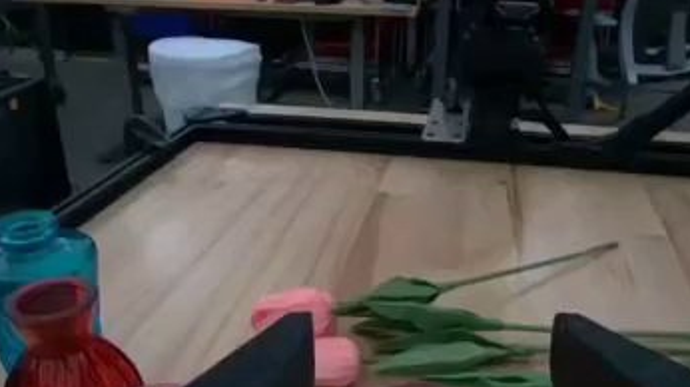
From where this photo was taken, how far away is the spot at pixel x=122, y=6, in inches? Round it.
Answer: I'd say 115 inches.
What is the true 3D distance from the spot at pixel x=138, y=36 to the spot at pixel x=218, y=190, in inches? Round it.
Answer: 113 inches or so.
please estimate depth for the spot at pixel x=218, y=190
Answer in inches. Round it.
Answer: Estimated at 27 inches.
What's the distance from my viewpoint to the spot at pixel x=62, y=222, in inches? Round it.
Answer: Estimated at 23 inches.
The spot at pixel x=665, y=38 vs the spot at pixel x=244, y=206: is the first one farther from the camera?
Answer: Yep
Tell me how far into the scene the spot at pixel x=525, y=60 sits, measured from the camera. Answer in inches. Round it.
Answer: Its depth is about 27 inches.
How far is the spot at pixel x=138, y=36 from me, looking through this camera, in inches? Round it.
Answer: Depth: 130 inches.
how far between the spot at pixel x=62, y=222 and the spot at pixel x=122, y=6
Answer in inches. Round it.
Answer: They're about 102 inches apart.
